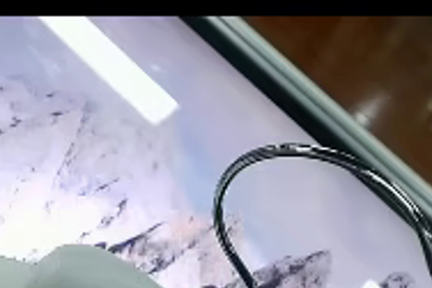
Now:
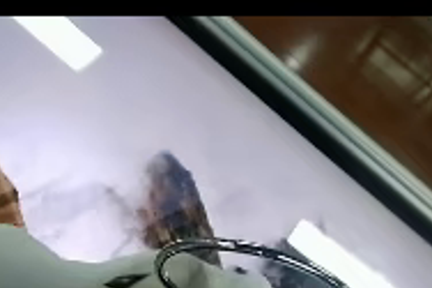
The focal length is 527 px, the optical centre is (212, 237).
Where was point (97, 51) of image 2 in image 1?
[173, 105]
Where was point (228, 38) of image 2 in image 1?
[302, 95]
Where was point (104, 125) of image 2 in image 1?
[177, 176]
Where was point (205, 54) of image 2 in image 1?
[279, 110]
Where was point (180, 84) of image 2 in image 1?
[253, 138]
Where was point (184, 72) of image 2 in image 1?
[258, 127]
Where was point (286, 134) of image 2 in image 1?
[356, 192]
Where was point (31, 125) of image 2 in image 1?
[108, 173]
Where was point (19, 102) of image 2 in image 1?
[99, 151]
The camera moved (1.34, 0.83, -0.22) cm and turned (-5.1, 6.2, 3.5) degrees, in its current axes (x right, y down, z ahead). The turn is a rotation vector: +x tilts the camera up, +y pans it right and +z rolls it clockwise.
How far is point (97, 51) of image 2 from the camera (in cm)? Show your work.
In image 1: (173, 105)
Lens distortion: small
Without the rotation = (173, 105) rotated by (5.1, -6.2, -3.5) degrees = (103, 56)
Parallax in x = 103 - 97 = 6 px, too small to triangulate
Depth by eye: about 78.5 cm
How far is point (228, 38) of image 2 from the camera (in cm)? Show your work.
In image 1: (302, 95)
Lens distortion: small
Without the rotation = (302, 95) rotated by (5.1, -6.2, -3.5) degrees = (236, 42)
Parallax in x = 236 - 228 = 8 px, too small to triangulate
Depth by eye: about 92.7 cm
